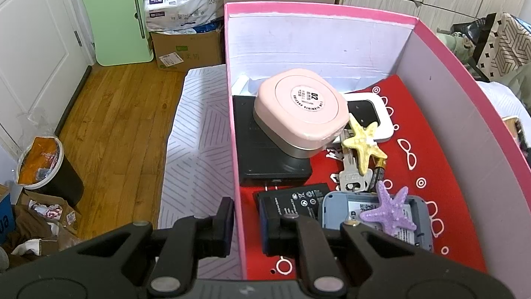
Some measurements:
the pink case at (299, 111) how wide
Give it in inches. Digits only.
2.9
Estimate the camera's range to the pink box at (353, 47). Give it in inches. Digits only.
10.6
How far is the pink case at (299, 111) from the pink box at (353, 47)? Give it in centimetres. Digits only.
11.4
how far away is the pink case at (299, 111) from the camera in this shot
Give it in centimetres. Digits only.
21.9
